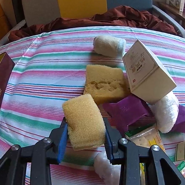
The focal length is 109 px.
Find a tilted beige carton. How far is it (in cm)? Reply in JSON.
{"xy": [147, 77], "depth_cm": 11.3}
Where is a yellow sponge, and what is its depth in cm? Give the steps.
Pixel: (85, 123)
Endpoints: (67, 127), (102, 117)
Size in the image = sqrt((102 - 67)^2 + (127 - 117)^2) = 36 px
Actual size ≈ 3.5 cm
Depth = focal length * actual size / size in the image = 109 * 3.5 / 36 = 10.6 cm
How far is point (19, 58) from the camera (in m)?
0.301
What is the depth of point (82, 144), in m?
0.092
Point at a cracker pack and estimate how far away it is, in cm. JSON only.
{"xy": [147, 139], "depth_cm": 11.7}
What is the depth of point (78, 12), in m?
0.692
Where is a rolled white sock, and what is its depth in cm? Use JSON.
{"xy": [108, 46], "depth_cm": 21.2}
